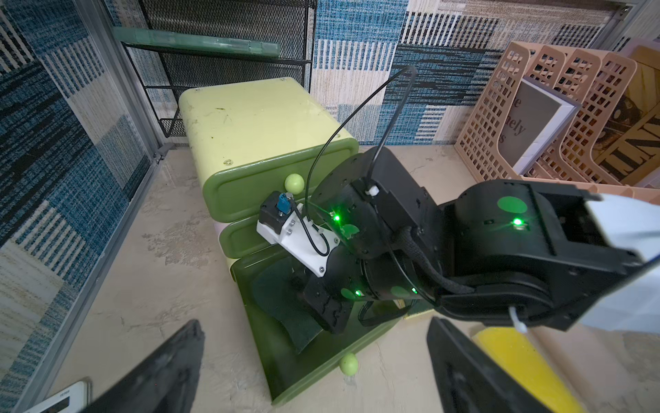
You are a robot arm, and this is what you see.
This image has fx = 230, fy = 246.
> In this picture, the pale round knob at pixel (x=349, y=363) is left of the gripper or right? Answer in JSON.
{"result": "right"}
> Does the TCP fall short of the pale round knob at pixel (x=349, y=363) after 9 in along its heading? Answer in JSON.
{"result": false}
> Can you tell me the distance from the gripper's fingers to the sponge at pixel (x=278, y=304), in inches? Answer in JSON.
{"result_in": 11}
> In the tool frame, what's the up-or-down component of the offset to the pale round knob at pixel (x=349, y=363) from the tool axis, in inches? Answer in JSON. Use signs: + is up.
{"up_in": -9}
